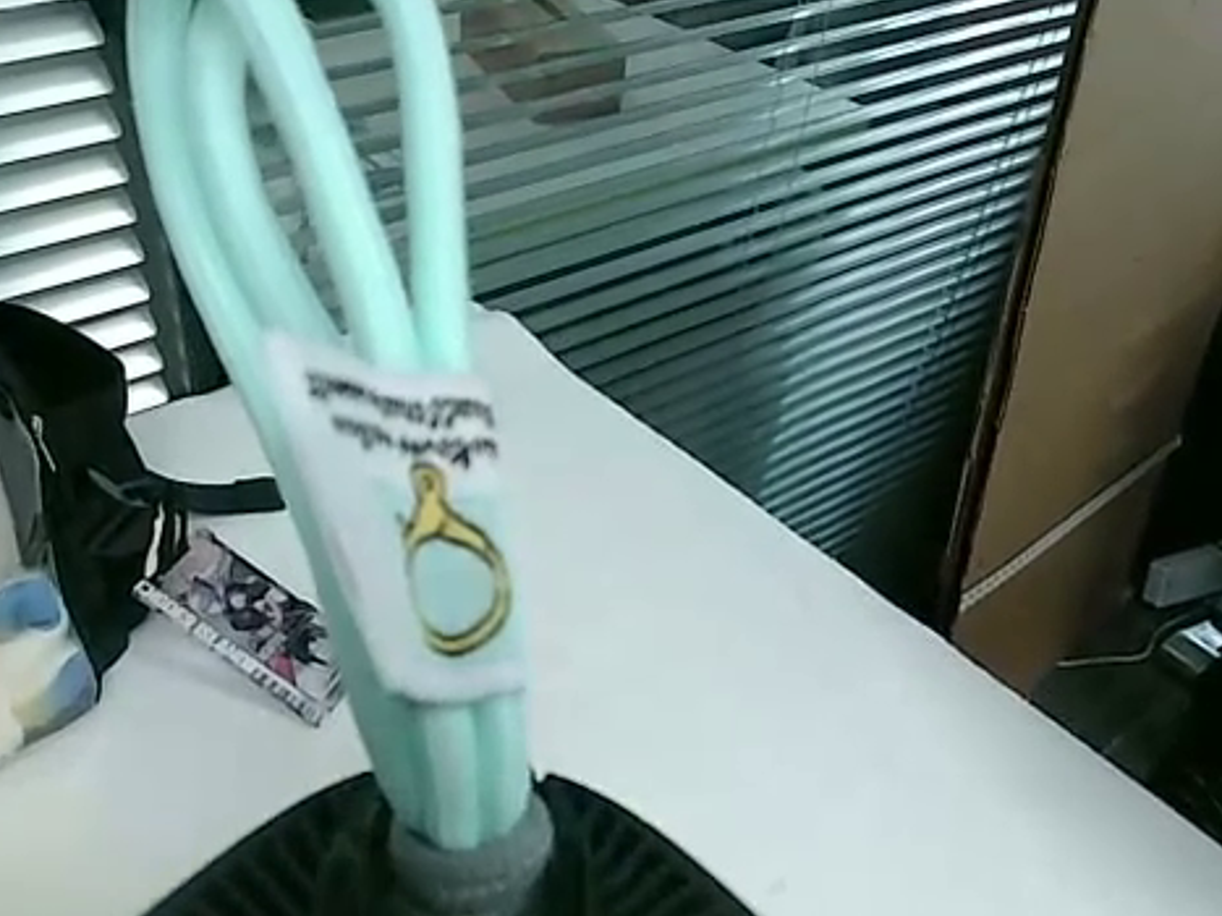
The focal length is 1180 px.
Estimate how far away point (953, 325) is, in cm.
113.9
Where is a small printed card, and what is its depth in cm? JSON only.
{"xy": [213, 592], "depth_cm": 51.9}
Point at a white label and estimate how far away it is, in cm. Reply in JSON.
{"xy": [399, 448], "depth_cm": 10.9}
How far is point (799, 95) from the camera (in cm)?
84.3
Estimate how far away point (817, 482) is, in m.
1.16
